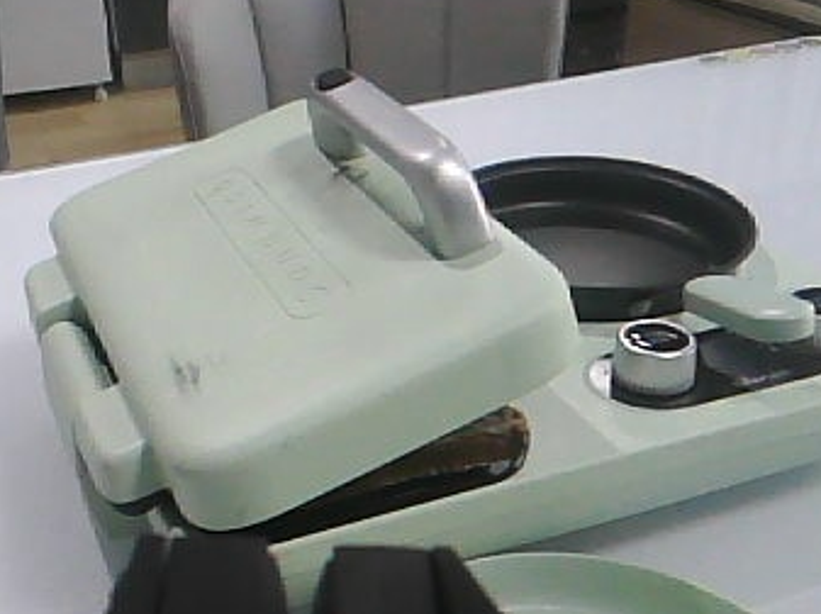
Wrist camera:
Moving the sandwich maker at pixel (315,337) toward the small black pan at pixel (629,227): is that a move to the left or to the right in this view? right
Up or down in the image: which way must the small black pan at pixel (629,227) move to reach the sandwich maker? down
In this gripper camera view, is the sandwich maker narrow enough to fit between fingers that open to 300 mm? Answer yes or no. Yes
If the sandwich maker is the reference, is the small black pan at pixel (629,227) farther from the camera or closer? farther
